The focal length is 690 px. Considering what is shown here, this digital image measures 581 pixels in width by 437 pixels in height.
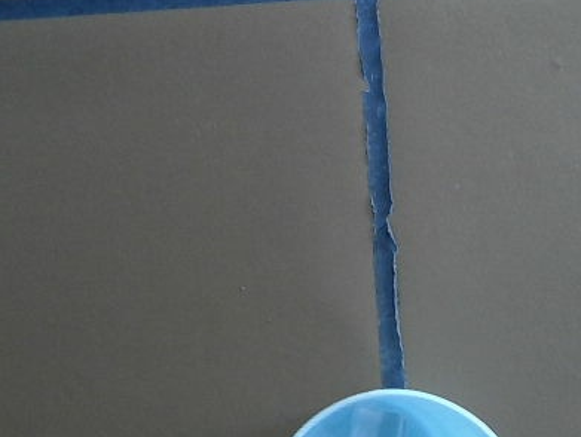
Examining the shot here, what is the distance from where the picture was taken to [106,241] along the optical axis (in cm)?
29.3

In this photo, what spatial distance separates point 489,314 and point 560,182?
6.4 cm

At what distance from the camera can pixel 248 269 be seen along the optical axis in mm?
288

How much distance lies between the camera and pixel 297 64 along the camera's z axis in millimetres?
300

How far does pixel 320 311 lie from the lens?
0.284 metres

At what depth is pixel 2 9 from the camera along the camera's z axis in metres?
0.310

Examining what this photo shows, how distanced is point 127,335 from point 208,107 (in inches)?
4.01

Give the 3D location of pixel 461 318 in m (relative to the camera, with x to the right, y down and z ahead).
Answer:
(0.071, 0.042, 0.281)

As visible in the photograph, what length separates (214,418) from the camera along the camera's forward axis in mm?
279

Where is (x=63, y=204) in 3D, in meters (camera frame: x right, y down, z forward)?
(-0.096, -0.006, 0.296)

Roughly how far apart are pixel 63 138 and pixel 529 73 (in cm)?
20.1

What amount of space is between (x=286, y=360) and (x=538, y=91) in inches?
6.18

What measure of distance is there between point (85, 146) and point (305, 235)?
10.1cm

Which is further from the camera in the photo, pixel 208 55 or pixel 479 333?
pixel 208 55

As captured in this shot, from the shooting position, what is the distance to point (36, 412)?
28.3 cm

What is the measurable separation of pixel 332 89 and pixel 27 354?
16.9cm

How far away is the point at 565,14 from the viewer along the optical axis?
298 mm

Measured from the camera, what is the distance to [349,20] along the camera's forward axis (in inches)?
11.89

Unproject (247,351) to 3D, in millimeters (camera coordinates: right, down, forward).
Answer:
(-18, 55, 283)

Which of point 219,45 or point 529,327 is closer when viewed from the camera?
point 529,327
